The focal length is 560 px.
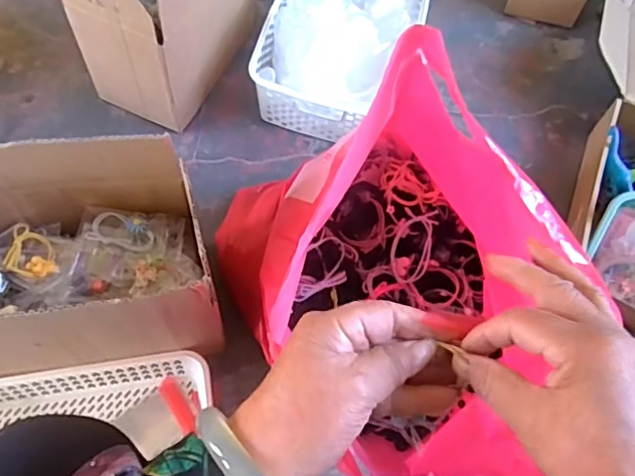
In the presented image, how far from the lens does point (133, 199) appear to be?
0.547 m

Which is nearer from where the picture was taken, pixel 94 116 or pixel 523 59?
pixel 94 116

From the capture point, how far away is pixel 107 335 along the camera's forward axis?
0.493 metres

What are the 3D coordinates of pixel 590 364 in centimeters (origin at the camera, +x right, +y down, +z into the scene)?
(12.2, 5.7, 25.6)

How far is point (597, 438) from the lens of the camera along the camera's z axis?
243 millimetres

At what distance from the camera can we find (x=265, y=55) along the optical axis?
29.04 inches

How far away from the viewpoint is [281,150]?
74.1cm

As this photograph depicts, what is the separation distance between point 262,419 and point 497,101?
0.683 metres

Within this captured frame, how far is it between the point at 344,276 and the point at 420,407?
23.7cm

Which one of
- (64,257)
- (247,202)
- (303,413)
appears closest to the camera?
(303,413)

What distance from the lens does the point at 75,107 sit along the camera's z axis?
0.746 meters

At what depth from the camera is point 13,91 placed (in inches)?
29.76

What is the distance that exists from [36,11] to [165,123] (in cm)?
30.8

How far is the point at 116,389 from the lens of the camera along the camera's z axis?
59.1cm

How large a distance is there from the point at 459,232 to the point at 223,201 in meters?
0.291

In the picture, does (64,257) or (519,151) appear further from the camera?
(519,151)

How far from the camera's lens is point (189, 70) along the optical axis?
2.270 feet

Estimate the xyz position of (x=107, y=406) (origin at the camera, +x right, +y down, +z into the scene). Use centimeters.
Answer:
(-21.9, 17.4, 59.1)

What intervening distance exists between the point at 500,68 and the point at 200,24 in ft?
1.507

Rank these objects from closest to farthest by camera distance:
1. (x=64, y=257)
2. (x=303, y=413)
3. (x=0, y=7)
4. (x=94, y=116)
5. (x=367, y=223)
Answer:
1. (x=303, y=413)
2. (x=64, y=257)
3. (x=367, y=223)
4. (x=94, y=116)
5. (x=0, y=7)

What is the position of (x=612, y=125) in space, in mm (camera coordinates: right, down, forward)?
(373, -143, 713)

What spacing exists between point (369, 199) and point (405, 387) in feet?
0.922

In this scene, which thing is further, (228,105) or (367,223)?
(228,105)
